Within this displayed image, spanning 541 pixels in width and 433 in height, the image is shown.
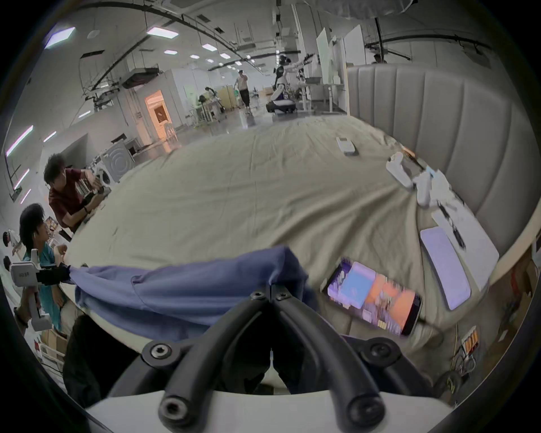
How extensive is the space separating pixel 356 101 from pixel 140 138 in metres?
8.00

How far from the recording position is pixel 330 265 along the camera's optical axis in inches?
8.85

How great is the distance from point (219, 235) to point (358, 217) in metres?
0.27

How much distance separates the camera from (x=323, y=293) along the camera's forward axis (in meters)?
0.20

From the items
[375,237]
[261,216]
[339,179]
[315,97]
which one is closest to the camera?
[375,237]

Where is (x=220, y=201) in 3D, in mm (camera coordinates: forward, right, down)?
(387, -126, -37)

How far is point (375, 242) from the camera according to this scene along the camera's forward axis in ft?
0.77

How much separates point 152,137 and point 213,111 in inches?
126.40

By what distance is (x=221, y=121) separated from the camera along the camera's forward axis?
4378mm

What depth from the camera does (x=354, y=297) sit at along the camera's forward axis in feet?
0.59

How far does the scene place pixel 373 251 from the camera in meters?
0.23

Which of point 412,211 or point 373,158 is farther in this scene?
point 373,158

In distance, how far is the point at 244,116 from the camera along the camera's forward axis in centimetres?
413.5

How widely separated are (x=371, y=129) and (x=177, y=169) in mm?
934

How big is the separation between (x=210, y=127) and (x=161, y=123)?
134.12 inches

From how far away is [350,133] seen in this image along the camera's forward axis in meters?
0.59

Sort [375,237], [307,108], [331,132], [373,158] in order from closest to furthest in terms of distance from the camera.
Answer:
[375,237] → [373,158] → [331,132] → [307,108]

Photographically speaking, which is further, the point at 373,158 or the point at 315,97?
the point at 315,97

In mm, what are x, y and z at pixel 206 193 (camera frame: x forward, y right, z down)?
(428, -180, -65)

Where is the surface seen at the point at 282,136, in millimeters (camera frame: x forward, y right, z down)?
(664, 53, -362)

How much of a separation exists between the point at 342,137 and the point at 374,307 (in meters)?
0.60

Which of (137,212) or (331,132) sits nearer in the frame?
(137,212)

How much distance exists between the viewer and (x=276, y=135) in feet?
2.27
